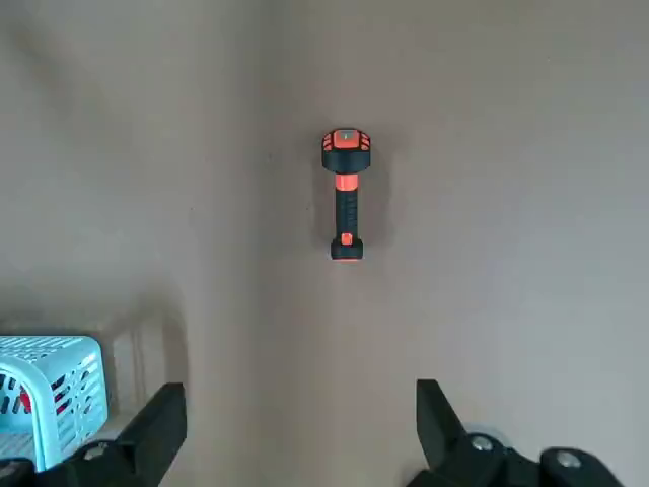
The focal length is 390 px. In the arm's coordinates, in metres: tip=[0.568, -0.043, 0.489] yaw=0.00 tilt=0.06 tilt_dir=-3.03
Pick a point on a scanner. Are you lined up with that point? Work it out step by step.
Scanner: at (345, 193)
Going straight down, the gripper lands at: (337, 248)
Gap right in the image ≈ 0.012 m
Gap up in the image ≈ 0.078 m
Image right, in the arm's axes = (cos(yaw), sin(yaw)) = (cos(0.00), sin(0.00)) = (1.000, 0.000)
Image up, in the arm's axes = (-sin(yaw), cos(yaw)) = (0.000, 1.000)
Move = gap right · image right + gap up · image up = 0.012 · (1.000, 0.000) + 0.078 · (0.000, 1.000) = (0.012, 0.078) m
Goal = tip + move = (0.568, -0.043) + (0.012, 0.078) = (0.580, 0.035) m
Length of the move = √(0.012² + 0.078²) = 0.079 m
Lined up (within 0.02 m)? 0.079 ≥ 0.02, so no
